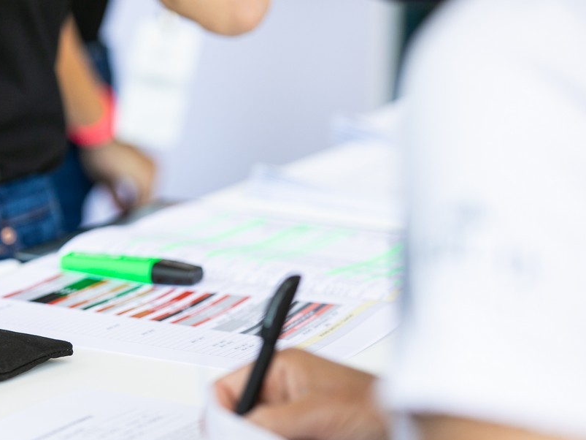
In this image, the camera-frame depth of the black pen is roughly 90.4 centimeters.
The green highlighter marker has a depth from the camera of 118.3 centimeters.
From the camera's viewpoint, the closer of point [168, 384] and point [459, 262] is point [459, 262].
